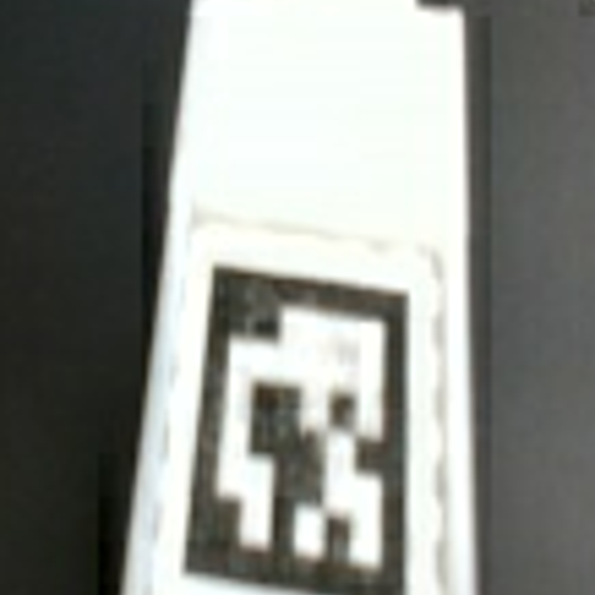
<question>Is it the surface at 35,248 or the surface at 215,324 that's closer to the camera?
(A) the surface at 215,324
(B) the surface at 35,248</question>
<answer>A</answer>
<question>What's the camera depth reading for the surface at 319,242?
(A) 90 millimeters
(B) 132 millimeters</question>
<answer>A</answer>
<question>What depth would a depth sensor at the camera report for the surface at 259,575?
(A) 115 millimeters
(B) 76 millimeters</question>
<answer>B</answer>
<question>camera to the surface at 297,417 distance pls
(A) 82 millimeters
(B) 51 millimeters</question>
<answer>A</answer>
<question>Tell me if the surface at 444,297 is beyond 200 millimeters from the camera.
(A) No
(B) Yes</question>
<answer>A</answer>
